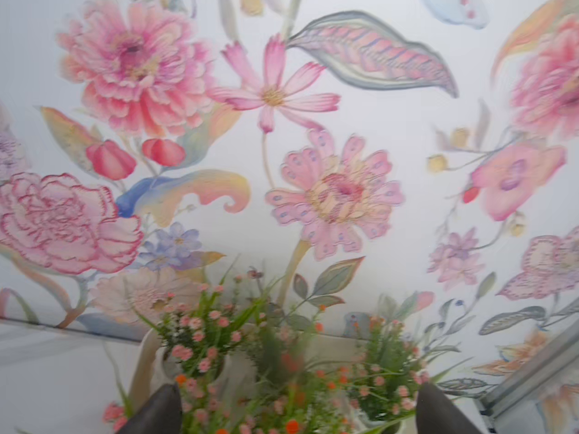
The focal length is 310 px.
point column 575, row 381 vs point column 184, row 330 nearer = point column 184, row 330
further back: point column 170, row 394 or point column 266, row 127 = point column 266, row 127
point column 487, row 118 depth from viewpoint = 30cm
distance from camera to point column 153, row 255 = 37cm
